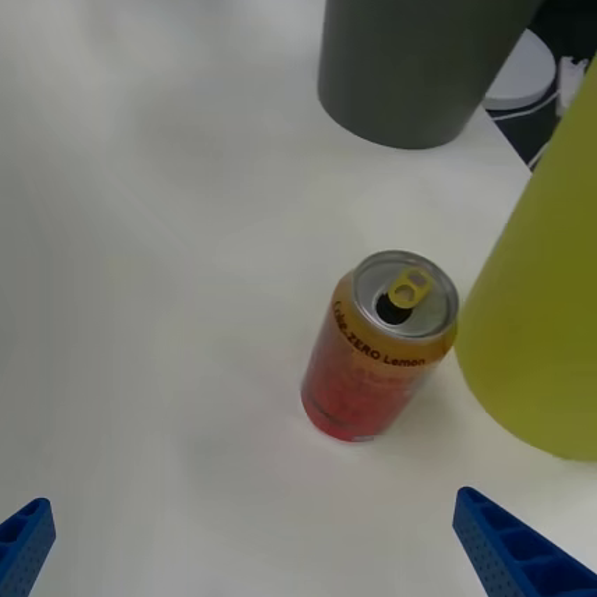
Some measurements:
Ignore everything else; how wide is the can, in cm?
6.0 cm

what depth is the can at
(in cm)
26.1 cm

